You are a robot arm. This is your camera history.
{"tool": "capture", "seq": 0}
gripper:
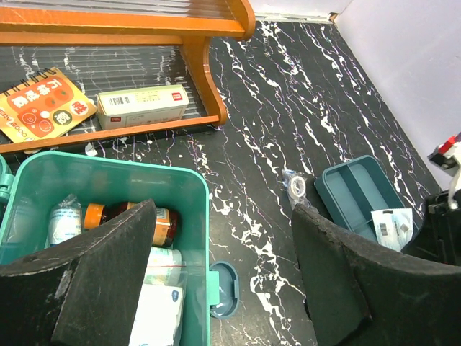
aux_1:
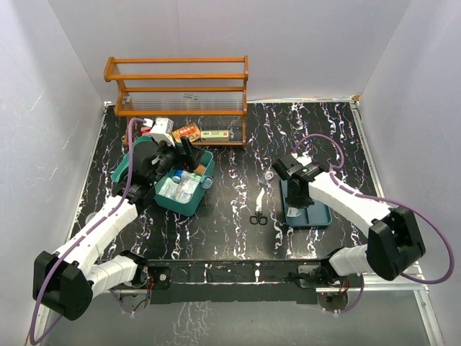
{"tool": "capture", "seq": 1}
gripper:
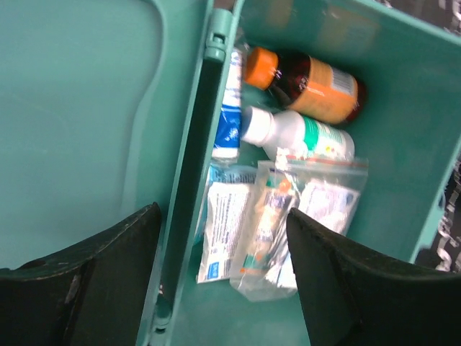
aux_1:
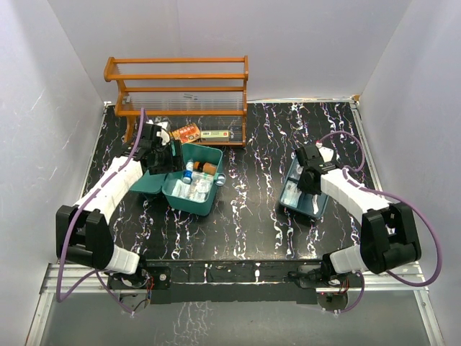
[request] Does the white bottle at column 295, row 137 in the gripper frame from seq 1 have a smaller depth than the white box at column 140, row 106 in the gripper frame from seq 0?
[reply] Yes
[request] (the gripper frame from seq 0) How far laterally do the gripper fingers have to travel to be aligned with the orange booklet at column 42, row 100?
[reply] Left: 23.2 cm
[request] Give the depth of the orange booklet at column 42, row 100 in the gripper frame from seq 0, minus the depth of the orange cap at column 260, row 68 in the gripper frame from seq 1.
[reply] 15.1 cm
